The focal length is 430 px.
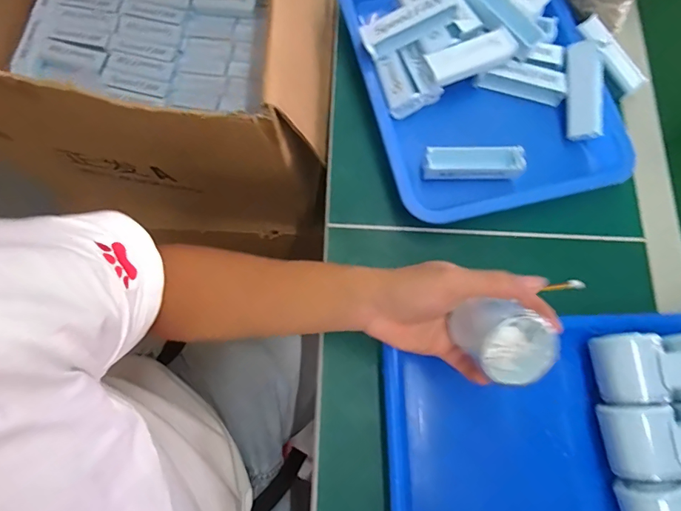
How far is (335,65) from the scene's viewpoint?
1.675ft

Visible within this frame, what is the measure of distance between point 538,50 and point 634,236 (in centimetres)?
23.9

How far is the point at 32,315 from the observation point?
0.188m

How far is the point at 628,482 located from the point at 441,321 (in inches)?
8.77

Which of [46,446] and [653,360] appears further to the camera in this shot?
[653,360]

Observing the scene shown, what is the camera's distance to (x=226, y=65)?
0.681 m

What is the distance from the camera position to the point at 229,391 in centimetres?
49.9

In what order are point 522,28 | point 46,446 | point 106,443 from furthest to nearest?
point 522,28 > point 106,443 > point 46,446

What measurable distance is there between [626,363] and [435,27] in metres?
0.383

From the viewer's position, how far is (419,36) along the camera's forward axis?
1.518ft

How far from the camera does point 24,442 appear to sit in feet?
0.578

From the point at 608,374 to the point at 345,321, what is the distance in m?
0.251

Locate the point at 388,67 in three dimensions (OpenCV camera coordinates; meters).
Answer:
(0.054, -0.211, 0.477)

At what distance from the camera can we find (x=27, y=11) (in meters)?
0.676

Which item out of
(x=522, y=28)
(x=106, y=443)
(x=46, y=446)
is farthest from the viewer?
(x=522, y=28)

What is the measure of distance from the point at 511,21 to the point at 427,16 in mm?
103

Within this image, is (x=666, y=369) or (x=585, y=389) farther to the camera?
(x=585, y=389)

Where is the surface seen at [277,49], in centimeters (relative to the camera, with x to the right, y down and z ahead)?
(-5.5, -18.2, 37.7)

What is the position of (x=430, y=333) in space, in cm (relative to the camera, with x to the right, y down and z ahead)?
(7.3, 6.3, 34.4)

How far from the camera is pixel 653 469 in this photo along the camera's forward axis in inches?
13.89

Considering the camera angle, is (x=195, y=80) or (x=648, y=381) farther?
(x=195, y=80)

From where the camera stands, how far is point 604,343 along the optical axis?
0.396m

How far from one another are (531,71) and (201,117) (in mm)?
371
